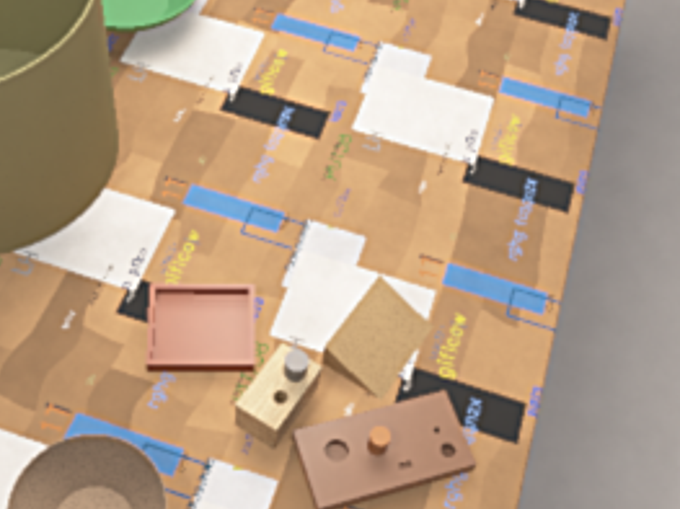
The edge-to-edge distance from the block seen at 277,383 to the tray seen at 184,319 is 1.3 cm.
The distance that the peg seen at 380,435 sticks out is 2.1 cm.
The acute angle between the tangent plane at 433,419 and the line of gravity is 89 deg.
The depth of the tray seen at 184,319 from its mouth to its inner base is 1.0 cm.
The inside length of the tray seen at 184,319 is 8.1 cm.
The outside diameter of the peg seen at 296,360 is 1.9 cm.
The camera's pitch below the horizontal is 55 deg.
